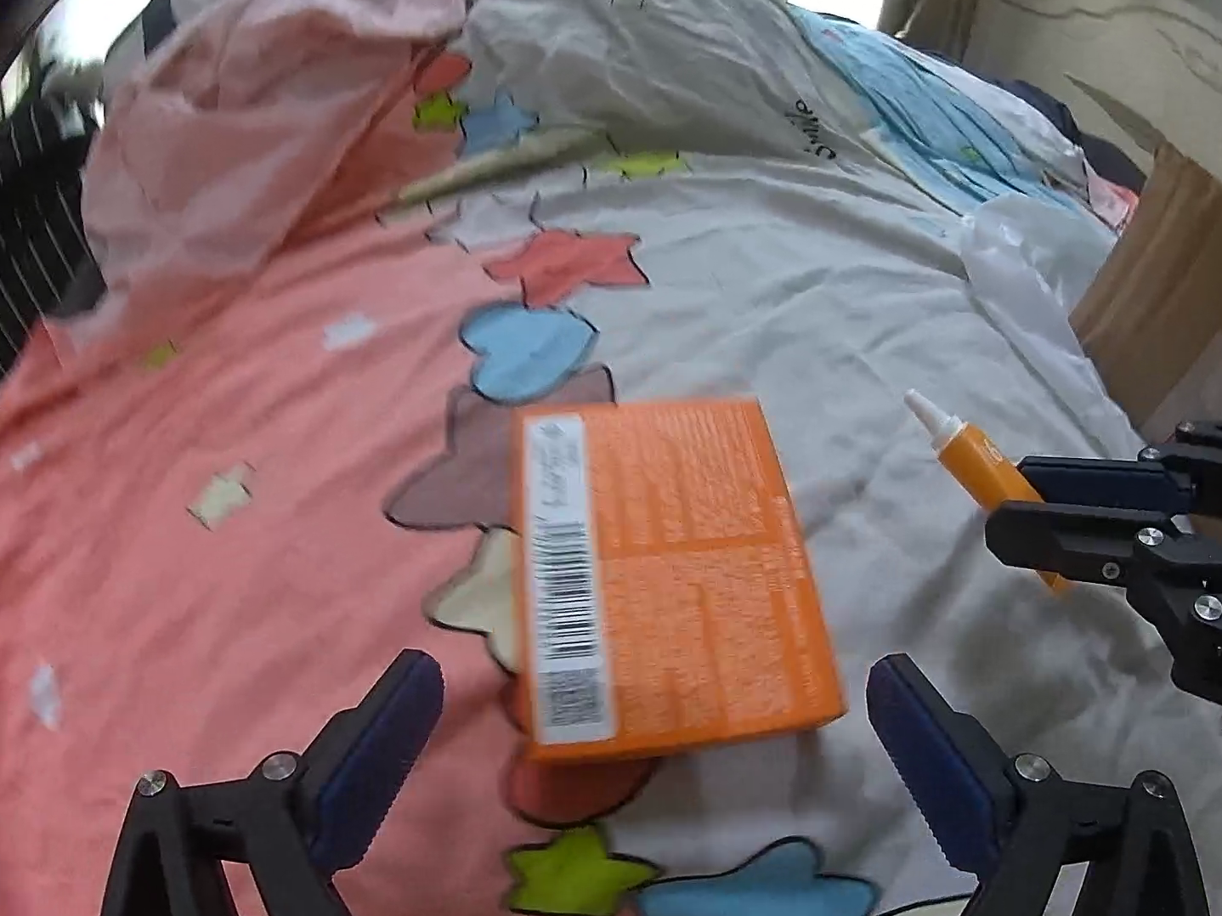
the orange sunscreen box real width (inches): 2.9
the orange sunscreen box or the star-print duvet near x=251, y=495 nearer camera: orange sunscreen box
